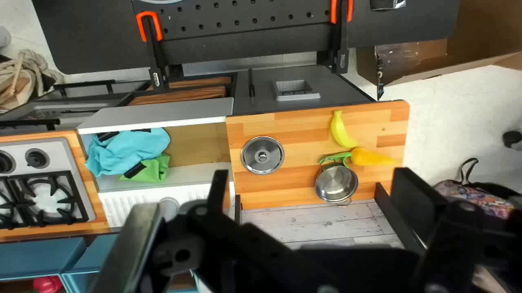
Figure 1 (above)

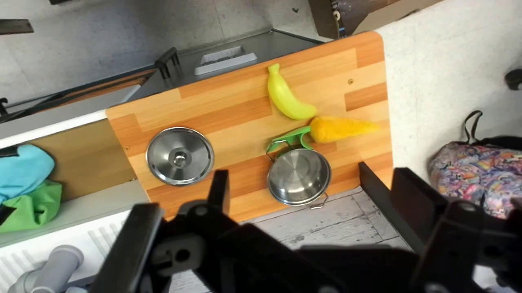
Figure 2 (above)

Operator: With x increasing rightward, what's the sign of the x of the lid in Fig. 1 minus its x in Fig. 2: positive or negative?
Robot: positive
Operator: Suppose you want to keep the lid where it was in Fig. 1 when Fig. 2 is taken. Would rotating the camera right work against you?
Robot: yes
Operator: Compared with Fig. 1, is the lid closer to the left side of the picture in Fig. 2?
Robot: yes
